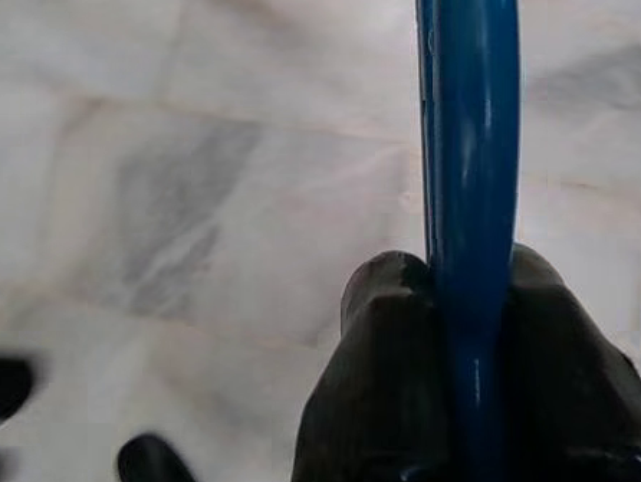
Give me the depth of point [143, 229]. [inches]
Roughly 27.9 in
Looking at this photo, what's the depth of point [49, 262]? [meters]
Roughly 0.739 m
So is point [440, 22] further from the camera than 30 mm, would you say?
Yes
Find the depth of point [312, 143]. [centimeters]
Roughly 67.4 cm
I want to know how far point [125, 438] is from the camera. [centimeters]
Roughly 68.5 cm
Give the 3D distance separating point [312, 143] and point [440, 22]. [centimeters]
Roughly 61.5 cm
